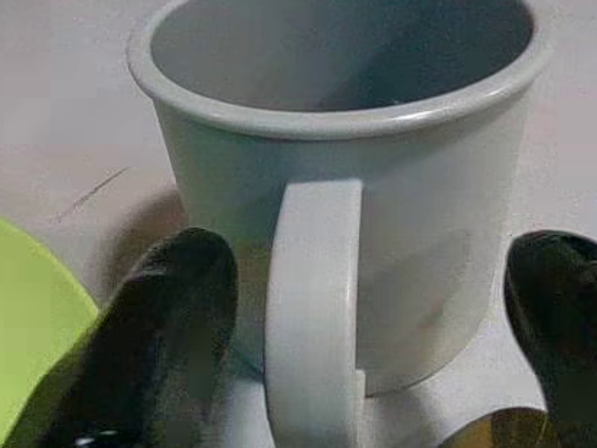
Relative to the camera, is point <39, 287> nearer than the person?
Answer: I can't tell, because I don't see any person.
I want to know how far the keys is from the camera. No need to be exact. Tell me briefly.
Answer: I can't find the keys in this picture.
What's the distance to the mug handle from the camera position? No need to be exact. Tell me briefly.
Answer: About 8 centimeters from the camera.
